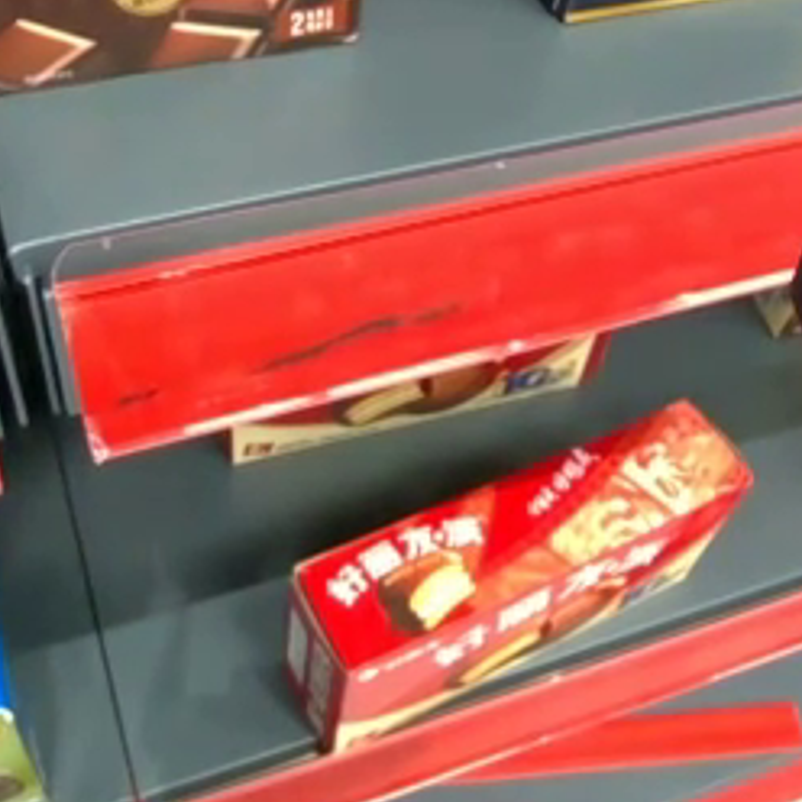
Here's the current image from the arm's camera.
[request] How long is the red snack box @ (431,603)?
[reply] 24.1 centimetres
